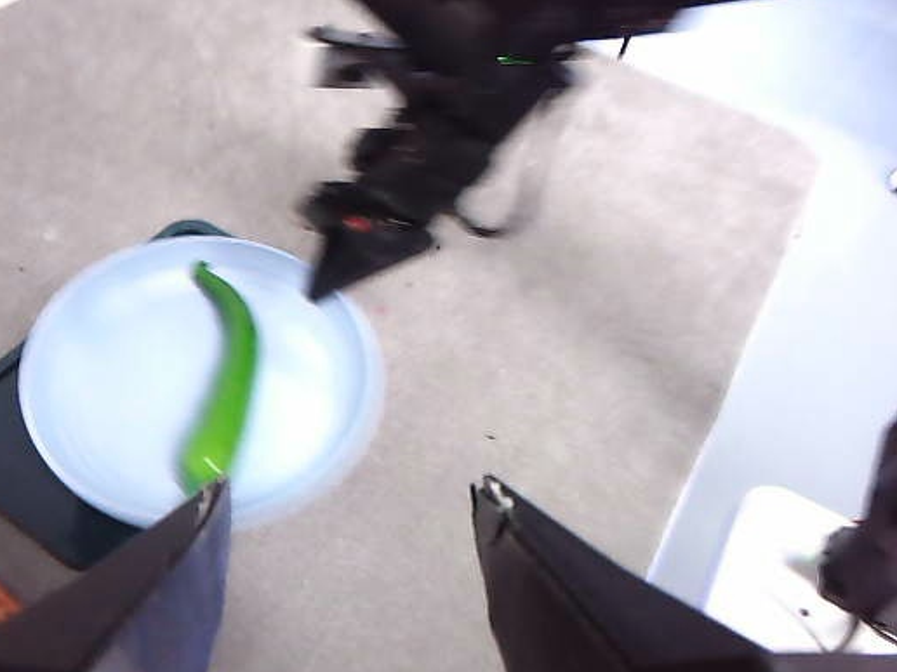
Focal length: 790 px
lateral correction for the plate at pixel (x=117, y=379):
5.5 in left
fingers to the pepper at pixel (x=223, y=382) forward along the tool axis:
12.5 in
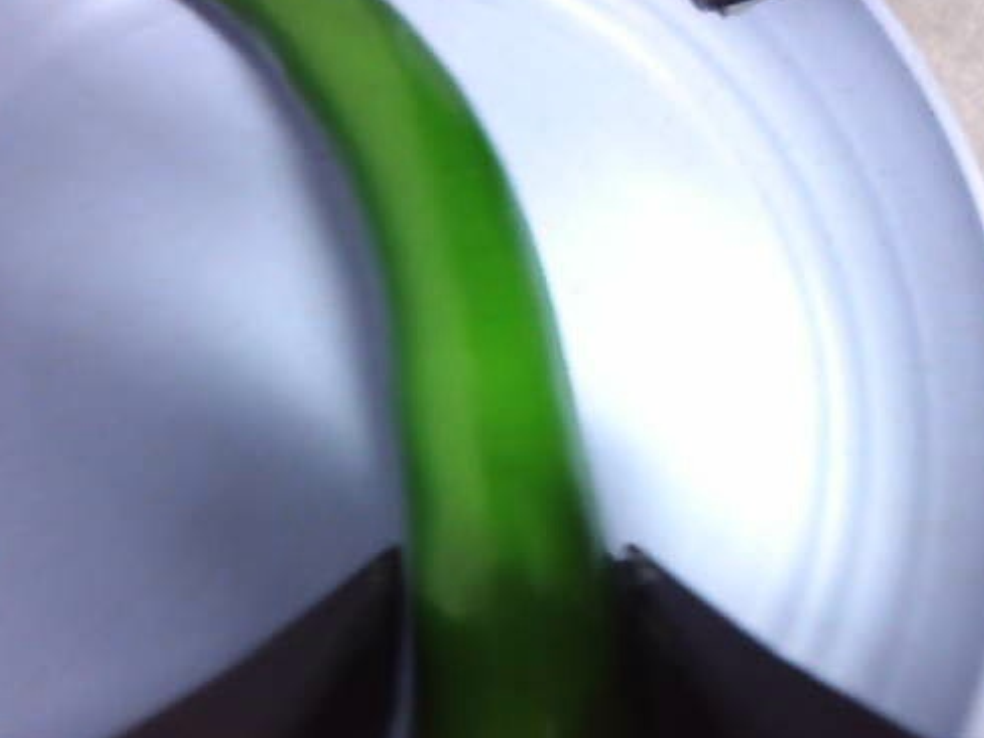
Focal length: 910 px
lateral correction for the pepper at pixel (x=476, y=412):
0.2 in left
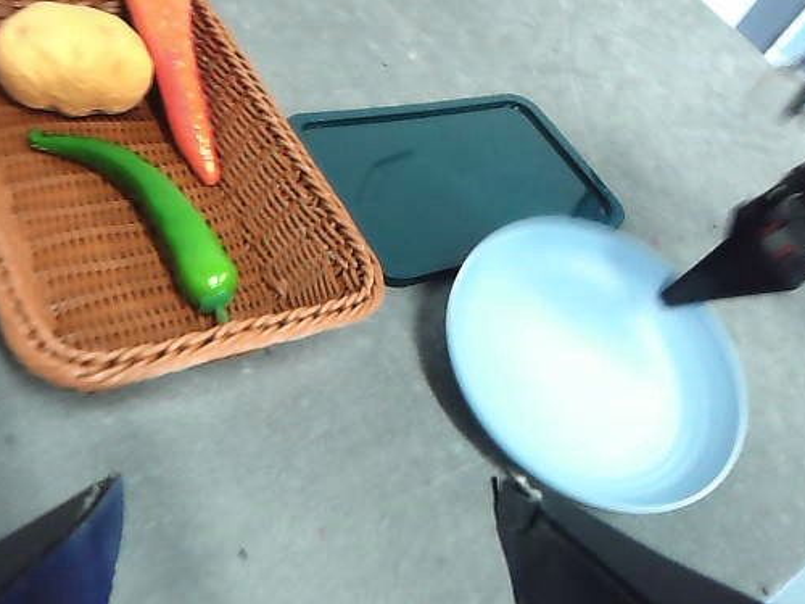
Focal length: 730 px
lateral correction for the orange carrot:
3.2 in left
